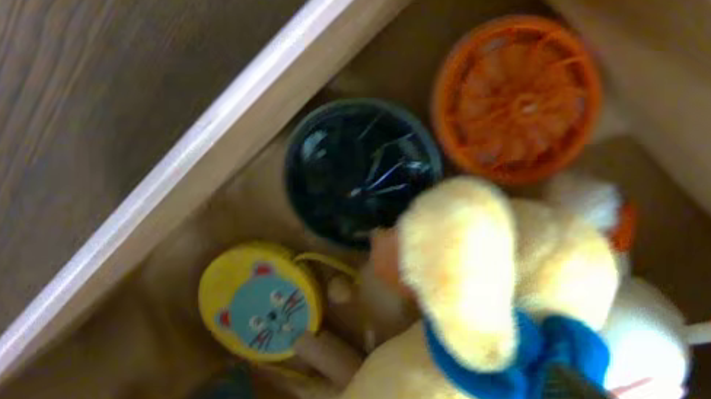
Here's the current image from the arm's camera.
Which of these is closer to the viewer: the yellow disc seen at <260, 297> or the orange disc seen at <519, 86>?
The orange disc.

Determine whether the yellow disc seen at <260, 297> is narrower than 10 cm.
Yes.

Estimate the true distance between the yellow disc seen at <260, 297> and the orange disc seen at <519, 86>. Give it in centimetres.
About 12.4 cm.

